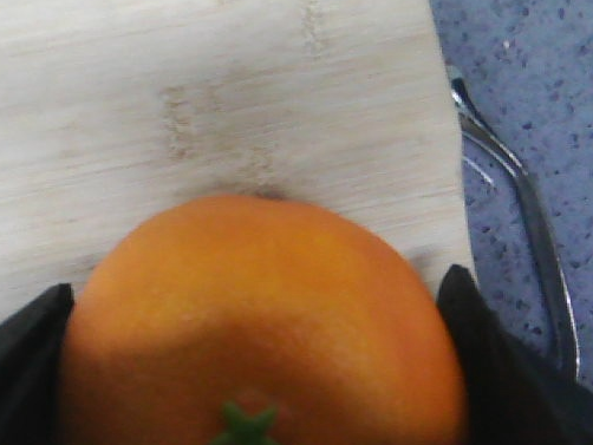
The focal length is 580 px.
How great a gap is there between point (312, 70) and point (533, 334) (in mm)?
91

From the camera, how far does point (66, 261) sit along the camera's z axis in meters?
0.140

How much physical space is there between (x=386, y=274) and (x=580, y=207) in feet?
0.315

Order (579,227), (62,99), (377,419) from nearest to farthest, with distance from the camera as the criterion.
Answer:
1. (377,419)
2. (62,99)
3. (579,227)

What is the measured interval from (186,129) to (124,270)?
0.201 feet

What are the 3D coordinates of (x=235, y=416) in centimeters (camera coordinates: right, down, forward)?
(-0.8, 2.6, 7.9)

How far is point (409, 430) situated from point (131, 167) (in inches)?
3.66

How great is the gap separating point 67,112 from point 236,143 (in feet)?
0.141

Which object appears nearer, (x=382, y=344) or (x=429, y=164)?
(x=382, y=344)

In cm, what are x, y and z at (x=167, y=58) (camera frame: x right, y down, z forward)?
(-3.3, -4.2, 14.7)

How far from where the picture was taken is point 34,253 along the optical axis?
139 mm

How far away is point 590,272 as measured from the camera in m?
0.166

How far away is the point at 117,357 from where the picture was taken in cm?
8.5

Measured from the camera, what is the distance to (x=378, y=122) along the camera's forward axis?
15.0cm

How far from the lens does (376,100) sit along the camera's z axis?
0.493 feet

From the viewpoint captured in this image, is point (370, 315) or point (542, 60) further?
point (542, 60)

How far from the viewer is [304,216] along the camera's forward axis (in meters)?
0.101

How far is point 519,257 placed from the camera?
160 mm

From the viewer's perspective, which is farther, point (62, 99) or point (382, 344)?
point (62, 99)

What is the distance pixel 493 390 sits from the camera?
0.093m

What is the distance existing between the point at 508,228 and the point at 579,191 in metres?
0.026

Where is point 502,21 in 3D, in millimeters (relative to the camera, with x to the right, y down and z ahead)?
(60, -59, 172)

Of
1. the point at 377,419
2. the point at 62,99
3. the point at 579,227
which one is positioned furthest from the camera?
the point at 579,227
